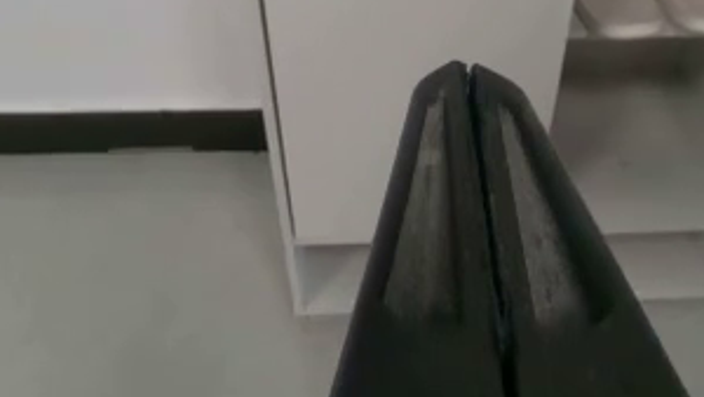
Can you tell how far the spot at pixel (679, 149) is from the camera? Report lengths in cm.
98.1 centimeters
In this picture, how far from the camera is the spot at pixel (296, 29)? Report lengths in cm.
64.9 centimeters
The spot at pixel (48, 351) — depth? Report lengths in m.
0.980 meters
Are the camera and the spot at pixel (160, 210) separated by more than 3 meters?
No
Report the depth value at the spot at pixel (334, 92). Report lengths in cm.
70.5 centimeters
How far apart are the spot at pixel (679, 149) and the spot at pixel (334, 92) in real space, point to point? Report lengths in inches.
20.8 inches
